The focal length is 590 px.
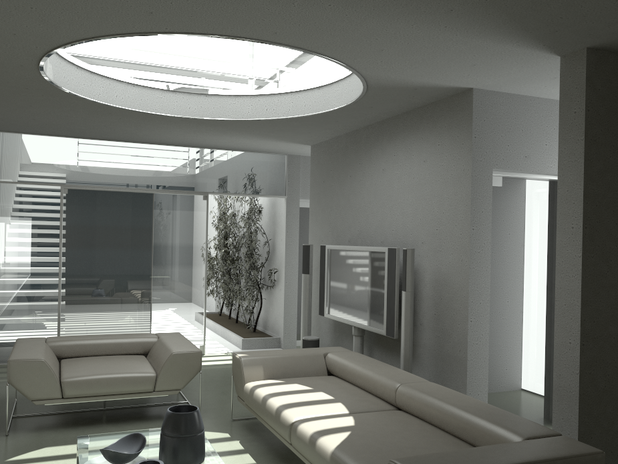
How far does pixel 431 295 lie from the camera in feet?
16.3

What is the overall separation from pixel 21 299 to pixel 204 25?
16.2 ft

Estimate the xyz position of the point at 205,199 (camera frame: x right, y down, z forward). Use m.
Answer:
(-1.35, -0.42, 7.70)

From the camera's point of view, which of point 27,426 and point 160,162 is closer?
point 27,426

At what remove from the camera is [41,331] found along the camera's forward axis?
698 cm

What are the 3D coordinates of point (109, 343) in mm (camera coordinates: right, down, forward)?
(-1814, 1013, 5357)

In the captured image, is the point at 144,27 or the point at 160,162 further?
the point at 160,162

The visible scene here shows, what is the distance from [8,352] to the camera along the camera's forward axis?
269 inches

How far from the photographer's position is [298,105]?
566 centimetres

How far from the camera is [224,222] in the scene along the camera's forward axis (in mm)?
10230

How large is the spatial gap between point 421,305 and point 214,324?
16.8 ft

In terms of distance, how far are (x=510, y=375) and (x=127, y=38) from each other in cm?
400

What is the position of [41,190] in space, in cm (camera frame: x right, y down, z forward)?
(-317, -50, 699)

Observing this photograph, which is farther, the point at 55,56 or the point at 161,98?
the point at 161,98

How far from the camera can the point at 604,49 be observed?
3610 millimetres

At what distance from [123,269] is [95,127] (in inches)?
71.3

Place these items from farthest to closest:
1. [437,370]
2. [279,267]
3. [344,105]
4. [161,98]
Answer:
[279,267] → [161,98] → [344,105] → [437,370]

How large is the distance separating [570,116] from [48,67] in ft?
12.1

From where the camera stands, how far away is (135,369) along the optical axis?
15.9 feet

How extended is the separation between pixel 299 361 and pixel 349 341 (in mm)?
1564

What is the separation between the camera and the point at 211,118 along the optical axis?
586 cm

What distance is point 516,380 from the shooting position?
16.1 feet

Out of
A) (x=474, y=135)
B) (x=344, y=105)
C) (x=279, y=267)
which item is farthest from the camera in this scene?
(x=279, y=267)
